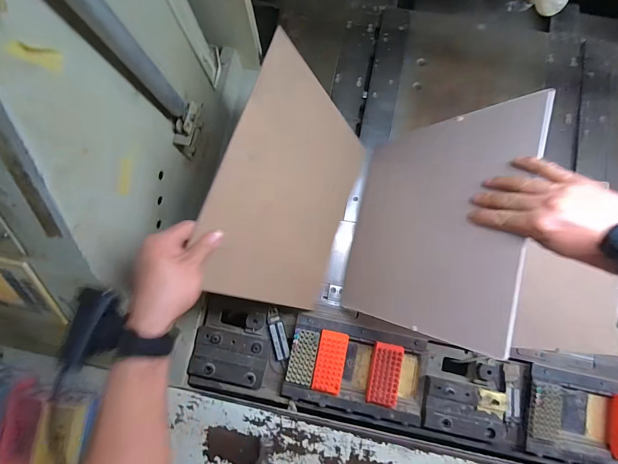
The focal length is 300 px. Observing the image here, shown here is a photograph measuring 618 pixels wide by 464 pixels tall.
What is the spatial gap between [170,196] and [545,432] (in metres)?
0.816

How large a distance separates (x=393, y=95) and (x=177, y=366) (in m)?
0.752

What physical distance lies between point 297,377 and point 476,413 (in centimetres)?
35.7

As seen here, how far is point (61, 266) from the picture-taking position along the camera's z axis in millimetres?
372

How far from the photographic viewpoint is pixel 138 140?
40.6 cm

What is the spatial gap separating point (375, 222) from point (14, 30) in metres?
0.575

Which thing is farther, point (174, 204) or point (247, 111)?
point (174, 204)

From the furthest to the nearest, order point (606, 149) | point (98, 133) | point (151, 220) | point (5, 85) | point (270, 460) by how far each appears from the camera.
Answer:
point (606, 149)
point (270, 460)
point (151, 220)
point (98, 133)
point (5, 85)

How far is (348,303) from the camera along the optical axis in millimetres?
636

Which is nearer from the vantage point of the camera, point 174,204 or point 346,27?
point 174,204

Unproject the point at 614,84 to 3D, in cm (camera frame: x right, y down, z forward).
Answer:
(71.7, -34.5, 71.1)

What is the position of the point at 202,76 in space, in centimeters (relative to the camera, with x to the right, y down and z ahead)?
(-19.1, -27.8, 54.1)

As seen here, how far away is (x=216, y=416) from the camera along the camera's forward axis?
0.544 metres

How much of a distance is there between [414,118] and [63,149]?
0.641 meters

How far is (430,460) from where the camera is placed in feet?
1.736

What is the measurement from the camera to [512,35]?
733 mm

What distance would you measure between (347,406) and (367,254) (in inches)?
11.95

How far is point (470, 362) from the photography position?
0.633 meters

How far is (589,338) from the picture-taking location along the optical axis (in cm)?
60.5

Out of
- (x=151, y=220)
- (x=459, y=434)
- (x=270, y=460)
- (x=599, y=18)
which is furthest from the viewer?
(x=599, y=18)

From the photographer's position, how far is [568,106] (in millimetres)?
694

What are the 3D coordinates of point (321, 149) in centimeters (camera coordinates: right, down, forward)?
(2.3, -14.5, 53.1)
